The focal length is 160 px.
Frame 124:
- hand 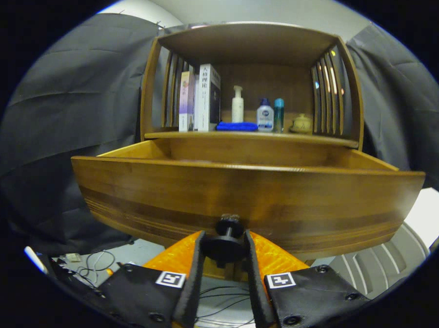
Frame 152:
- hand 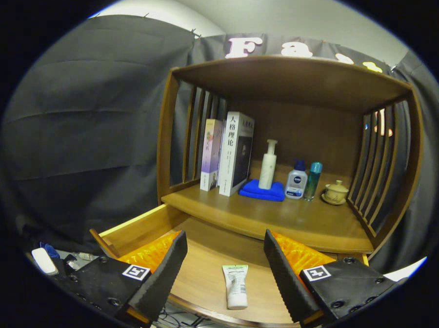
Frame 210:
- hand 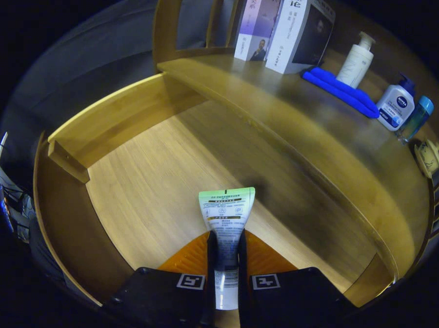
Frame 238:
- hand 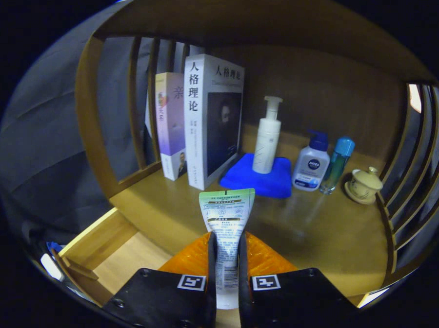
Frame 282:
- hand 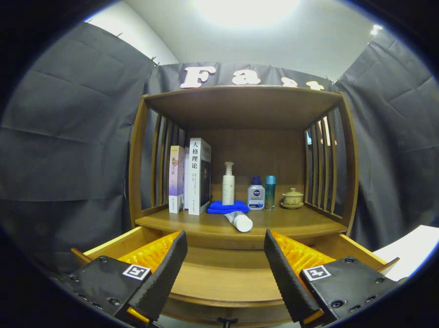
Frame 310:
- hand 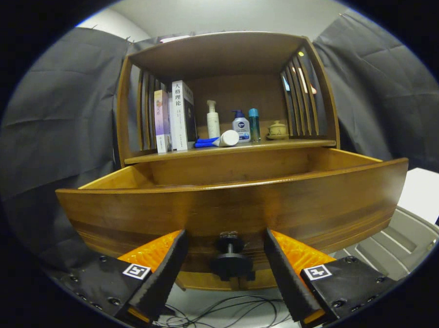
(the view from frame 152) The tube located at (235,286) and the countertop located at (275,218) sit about 19.7 centimeters from each other.
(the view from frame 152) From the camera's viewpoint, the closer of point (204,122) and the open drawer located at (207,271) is the open drawer located at (207,271).
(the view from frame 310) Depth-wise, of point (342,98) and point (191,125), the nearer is point (191,125).
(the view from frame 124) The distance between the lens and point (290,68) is 53.2 centimeters.
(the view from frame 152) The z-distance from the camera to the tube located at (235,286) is 21.0 centimeters.
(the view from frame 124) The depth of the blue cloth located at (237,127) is 50.4 centimeters.
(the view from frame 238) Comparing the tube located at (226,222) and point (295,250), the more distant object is point (295,250).
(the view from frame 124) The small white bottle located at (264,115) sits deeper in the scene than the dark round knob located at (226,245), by 41.0 centimeters.
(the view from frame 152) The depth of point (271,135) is 56.4 centimeters.
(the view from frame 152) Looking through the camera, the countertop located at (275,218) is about 33.1 centimeters away.
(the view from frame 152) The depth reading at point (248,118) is 46.0 centimeters.
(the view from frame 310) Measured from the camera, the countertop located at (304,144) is 31.8 centimeters away.
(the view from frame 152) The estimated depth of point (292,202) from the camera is 42.1 centimeters.
